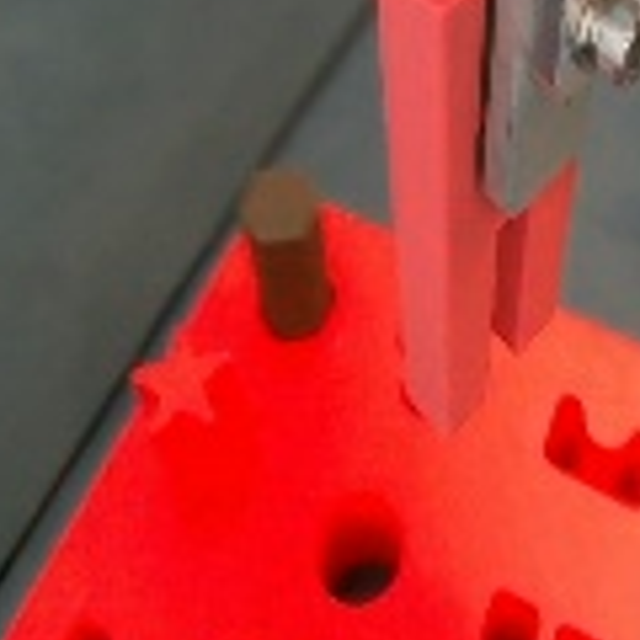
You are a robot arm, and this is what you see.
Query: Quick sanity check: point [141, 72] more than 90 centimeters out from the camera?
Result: No
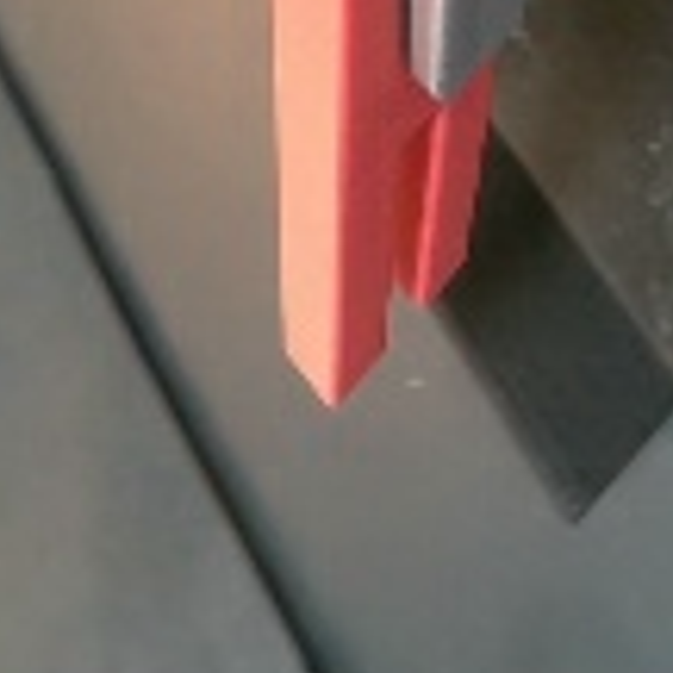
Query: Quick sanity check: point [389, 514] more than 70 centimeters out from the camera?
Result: No
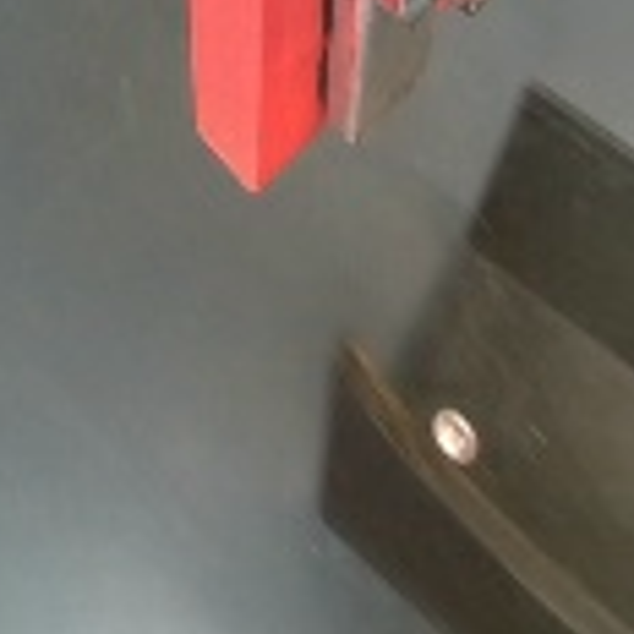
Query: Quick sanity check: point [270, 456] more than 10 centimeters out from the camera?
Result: Yes
